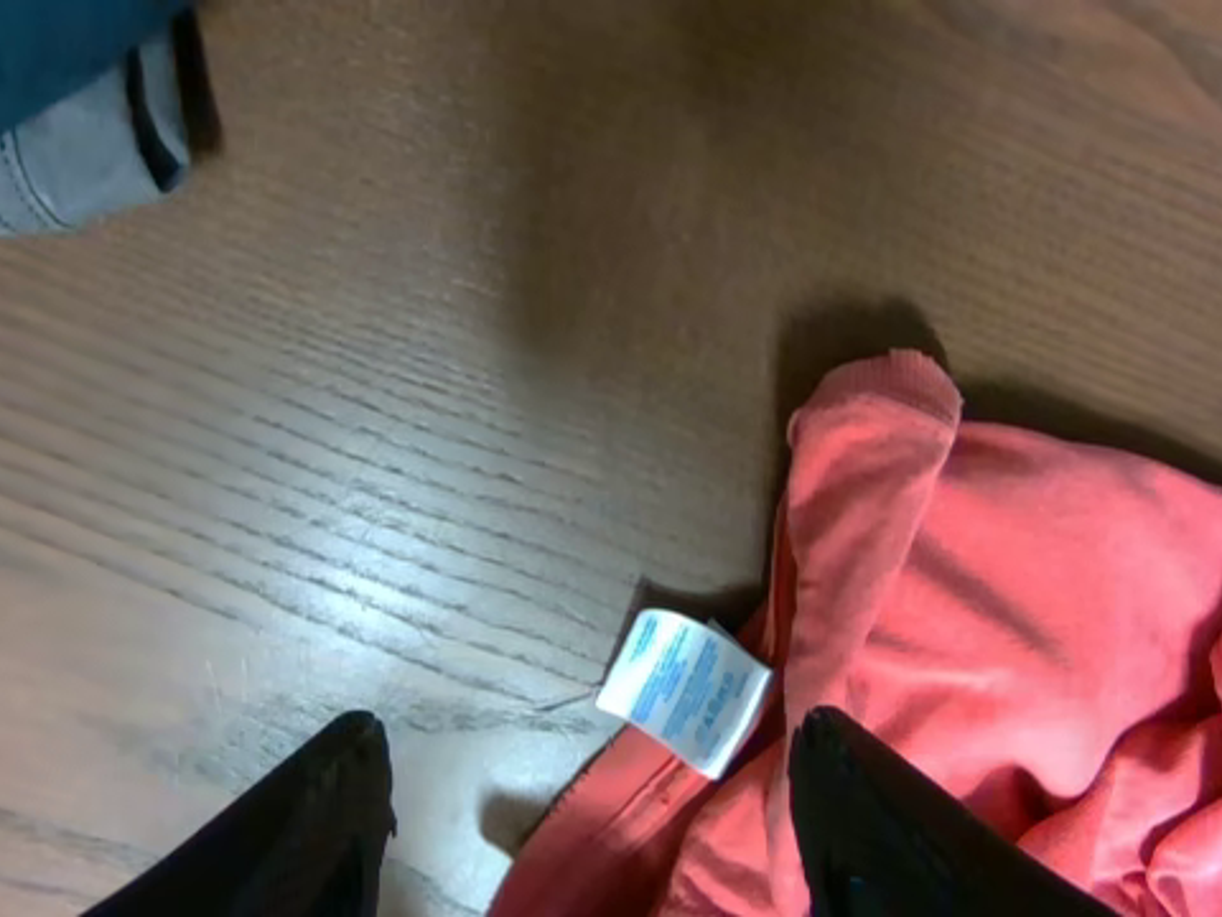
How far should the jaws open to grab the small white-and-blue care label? roughly 1.4 inches
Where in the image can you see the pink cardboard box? I can't answer that: there isn't a pink cardboard box in the photo.
